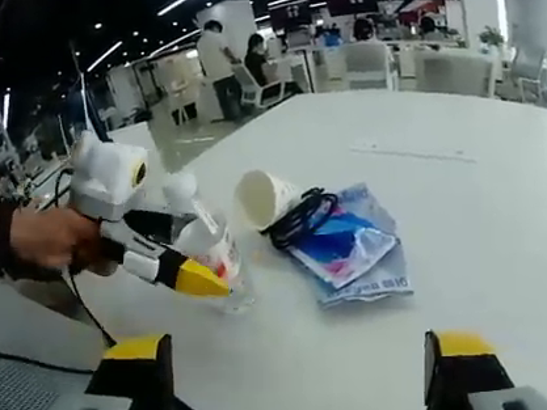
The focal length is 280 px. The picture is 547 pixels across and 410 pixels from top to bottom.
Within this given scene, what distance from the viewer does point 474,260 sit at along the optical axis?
275mm

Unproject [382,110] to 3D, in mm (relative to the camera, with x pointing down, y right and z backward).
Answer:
(-306, 340, -799)

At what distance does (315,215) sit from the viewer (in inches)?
14.48

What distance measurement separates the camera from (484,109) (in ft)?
2.220

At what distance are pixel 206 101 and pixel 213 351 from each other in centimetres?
483.5

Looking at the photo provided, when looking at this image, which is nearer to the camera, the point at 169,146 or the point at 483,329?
the point at 483,329

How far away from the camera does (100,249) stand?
9.26 inches

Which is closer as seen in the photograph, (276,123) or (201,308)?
(201,308)

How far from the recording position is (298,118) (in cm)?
90.0

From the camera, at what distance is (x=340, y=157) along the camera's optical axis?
585 mm

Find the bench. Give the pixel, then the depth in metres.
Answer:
(501,211), 0.322 metres

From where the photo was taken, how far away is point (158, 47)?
5156 millimetres

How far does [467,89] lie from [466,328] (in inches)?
54.97

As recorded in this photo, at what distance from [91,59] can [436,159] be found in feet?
22.526

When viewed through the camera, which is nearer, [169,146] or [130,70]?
[169,146]

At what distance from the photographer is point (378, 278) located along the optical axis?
282 mm

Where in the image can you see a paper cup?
[263,195]

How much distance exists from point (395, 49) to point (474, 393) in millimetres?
3441

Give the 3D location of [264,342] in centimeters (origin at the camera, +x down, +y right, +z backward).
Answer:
(14.8, -1.2, -27.2)
